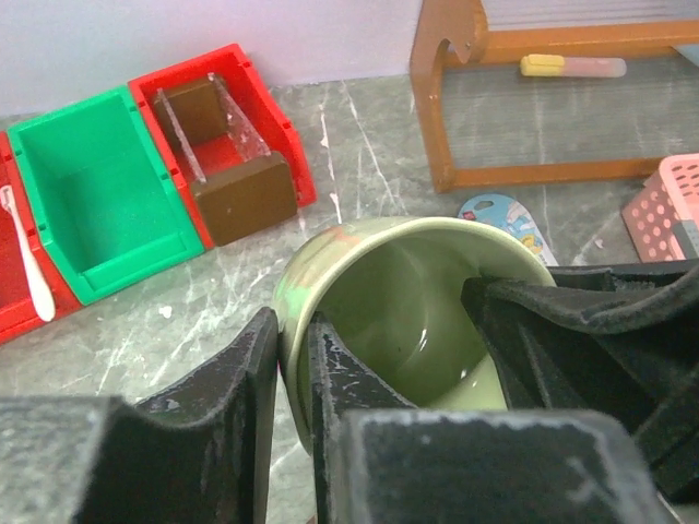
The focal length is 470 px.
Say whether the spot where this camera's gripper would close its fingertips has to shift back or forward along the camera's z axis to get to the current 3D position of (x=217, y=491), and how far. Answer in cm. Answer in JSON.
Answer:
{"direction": "back", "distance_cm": 9.0}

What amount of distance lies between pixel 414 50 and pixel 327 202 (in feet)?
0.683

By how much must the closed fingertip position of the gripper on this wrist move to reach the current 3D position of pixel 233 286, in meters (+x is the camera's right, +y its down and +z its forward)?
(-0.097, 0.006, 0.305)

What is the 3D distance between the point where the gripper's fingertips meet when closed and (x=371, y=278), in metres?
0.055

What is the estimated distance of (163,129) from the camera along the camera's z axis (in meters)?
0.444

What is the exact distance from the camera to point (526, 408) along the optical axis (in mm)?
145

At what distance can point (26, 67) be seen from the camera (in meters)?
0.489

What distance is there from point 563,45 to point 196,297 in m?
0.386

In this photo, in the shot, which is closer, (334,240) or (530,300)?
(530,300)

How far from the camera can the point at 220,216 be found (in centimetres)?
37.0

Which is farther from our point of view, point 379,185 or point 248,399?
point 379,185

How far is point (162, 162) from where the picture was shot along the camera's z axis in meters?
0.414

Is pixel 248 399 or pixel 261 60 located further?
pixel 261 60

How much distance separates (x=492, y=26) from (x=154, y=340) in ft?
1.406

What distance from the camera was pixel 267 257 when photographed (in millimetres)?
468

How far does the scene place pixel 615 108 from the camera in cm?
57.2

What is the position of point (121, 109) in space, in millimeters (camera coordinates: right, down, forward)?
(-230, -154, 459)

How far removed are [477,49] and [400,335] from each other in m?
0.280

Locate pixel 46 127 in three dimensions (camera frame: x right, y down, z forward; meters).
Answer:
(-0.292, -0.130, 0.431)

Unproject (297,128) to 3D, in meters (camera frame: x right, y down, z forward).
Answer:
(-0.060, -0.153, 0.538)

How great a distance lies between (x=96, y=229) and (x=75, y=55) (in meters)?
0.196

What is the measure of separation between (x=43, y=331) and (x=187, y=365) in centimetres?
14.5

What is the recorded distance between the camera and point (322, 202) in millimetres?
499

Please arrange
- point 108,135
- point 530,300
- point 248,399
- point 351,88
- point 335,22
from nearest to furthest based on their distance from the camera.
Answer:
point 248,399
point 530,300
point 108,135
point 335,22
point 351,88

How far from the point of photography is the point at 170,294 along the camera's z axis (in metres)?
0.445

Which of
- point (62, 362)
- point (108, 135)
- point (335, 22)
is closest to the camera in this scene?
point (62, 362)

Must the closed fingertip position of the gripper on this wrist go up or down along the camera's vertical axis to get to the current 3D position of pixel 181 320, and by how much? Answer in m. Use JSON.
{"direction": "down", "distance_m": 0.037}
